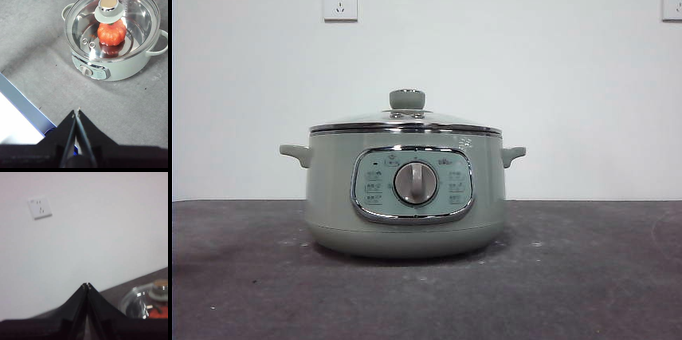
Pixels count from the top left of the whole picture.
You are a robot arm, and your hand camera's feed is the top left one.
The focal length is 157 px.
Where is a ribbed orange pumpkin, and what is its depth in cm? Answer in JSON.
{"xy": [111, 32], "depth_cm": 43.4}
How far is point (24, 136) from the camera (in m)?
0.484
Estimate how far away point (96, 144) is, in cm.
7.8
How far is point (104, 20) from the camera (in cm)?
37.7
